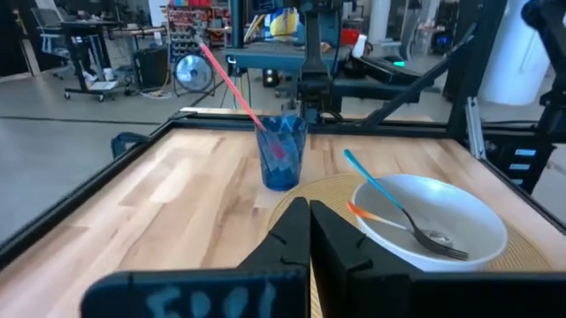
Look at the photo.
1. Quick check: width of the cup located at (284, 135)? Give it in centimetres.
7.3 centimetres
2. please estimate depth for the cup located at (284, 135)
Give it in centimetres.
44.3 centimetres
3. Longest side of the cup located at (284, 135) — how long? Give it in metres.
0.130 metres
